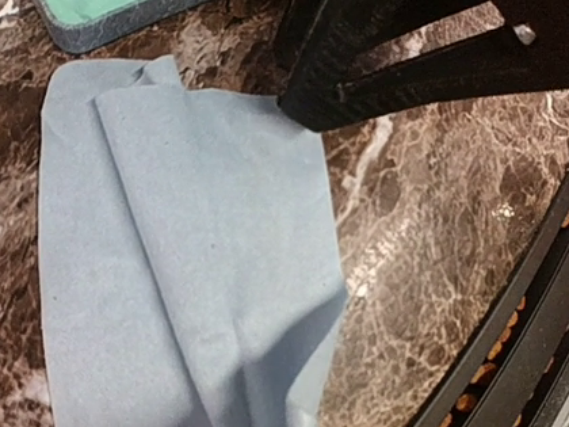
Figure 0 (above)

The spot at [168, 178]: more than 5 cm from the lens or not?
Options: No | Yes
Yes
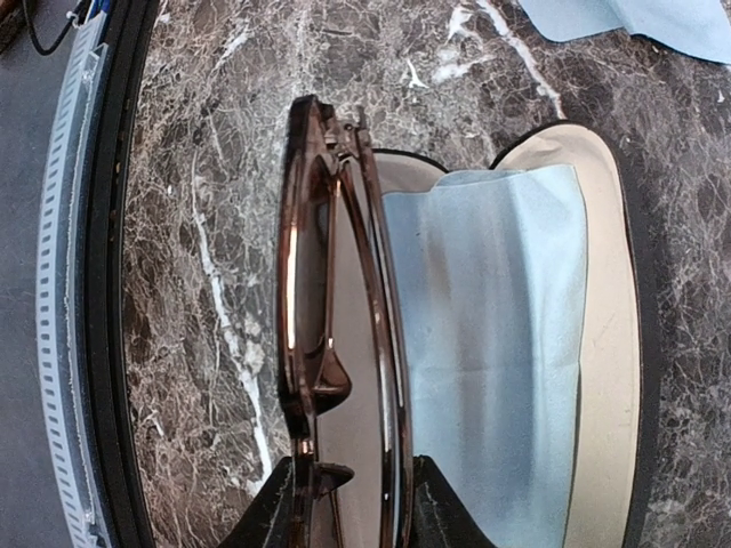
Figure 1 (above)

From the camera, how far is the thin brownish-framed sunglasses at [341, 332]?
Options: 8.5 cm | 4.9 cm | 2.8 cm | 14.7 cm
8.5 cm
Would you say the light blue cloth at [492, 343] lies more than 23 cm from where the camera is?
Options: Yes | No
No
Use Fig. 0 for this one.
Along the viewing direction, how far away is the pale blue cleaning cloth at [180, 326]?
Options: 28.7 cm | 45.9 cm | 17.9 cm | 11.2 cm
11.2 cm
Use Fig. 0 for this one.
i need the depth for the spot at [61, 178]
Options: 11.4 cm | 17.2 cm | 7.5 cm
11.4 cm
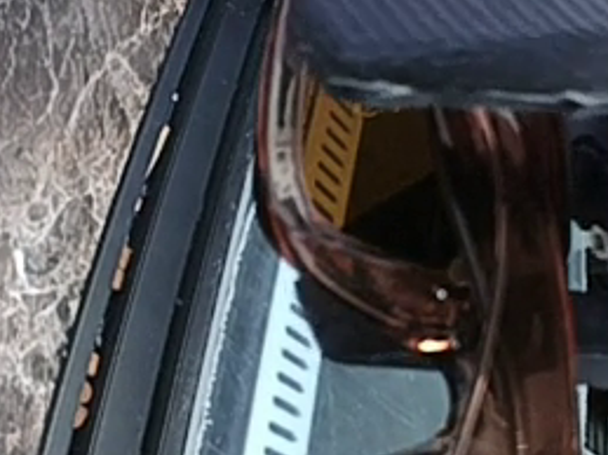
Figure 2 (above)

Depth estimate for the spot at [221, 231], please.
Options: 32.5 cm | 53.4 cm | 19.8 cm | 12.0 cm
32.5 cm
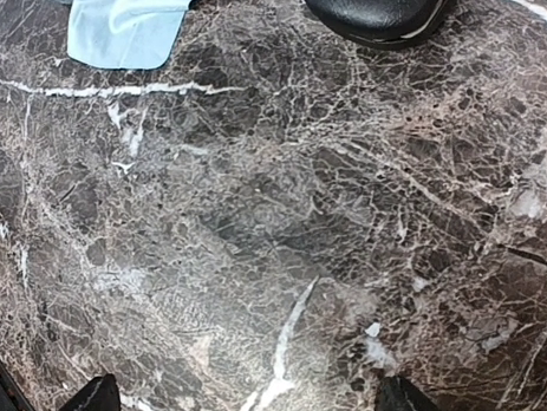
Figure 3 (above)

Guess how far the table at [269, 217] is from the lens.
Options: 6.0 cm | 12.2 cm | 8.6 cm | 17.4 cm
17.4 cm
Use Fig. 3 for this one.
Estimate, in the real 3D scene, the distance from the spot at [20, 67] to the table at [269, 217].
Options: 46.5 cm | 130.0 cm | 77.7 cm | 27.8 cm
27.8 cm
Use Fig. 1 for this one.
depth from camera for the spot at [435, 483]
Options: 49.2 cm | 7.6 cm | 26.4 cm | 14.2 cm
7.6 cm
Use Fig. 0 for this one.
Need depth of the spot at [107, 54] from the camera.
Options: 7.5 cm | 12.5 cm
12.5 cm
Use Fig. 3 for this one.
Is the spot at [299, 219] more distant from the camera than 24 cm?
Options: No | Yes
No
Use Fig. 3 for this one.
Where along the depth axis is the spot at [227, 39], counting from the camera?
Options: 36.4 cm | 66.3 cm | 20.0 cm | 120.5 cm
20.0 cm
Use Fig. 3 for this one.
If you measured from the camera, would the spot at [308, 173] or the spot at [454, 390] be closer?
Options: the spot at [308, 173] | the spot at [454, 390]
the spot at [454, 390]
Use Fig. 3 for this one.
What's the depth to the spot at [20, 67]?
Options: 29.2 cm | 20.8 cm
29.2 cm
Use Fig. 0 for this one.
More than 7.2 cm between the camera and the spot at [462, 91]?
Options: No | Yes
Yes
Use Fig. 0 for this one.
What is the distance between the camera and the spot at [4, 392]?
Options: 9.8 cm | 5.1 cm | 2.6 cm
9.8 cm
